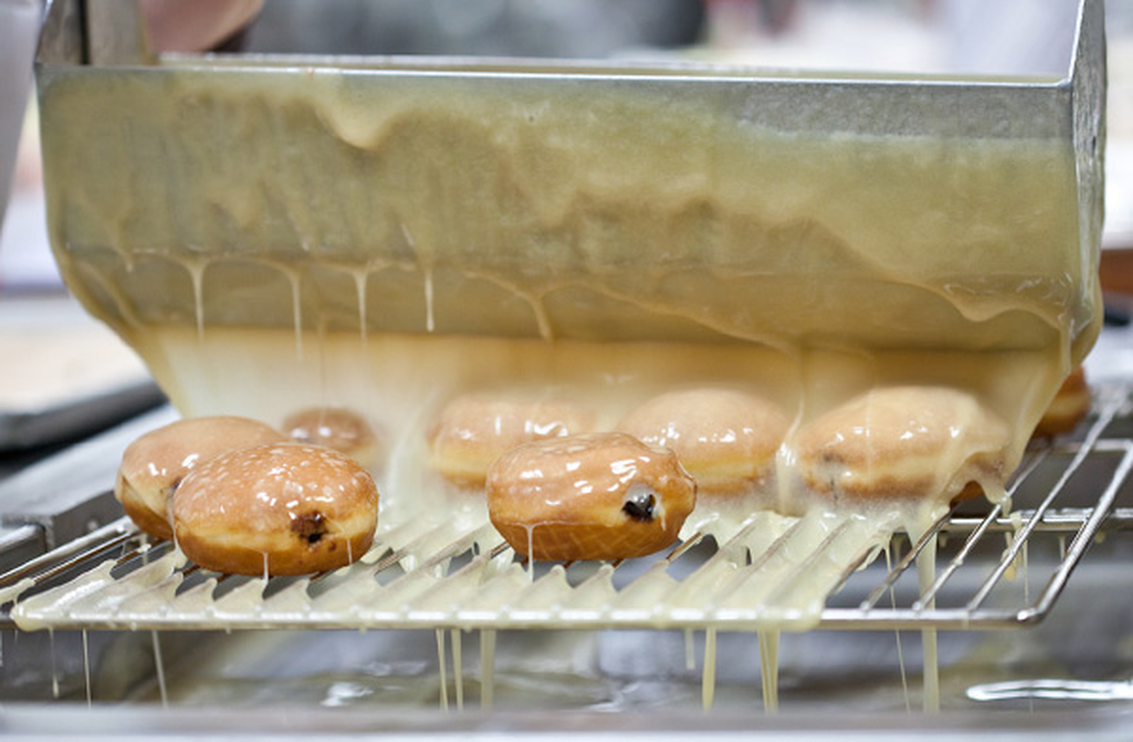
How distant is the surface at 563,512 from the glazed doughnut at pixel 903,446? 0.161 m
Need depth of the surface at 563,512 from the camera. 0.838 m
Q: distance between the surface at 352,242 and the surface at 110,191? 0.118 m
What's the depth to the glazed doughnut at pixel 903,446? 0.902 m
Need the closer of the surface at 244,489 and the surface at 110,191 to the camera. the surface at 244,489
From the camera, how far is the surface at 352,242? 0.956 m
